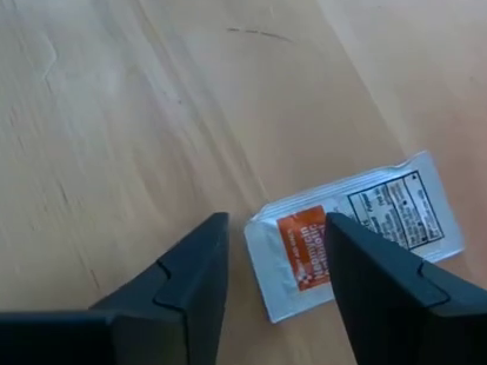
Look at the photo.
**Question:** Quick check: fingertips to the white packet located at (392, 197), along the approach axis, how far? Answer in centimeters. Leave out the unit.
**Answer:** 1.3

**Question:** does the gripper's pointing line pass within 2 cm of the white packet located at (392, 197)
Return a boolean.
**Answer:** false

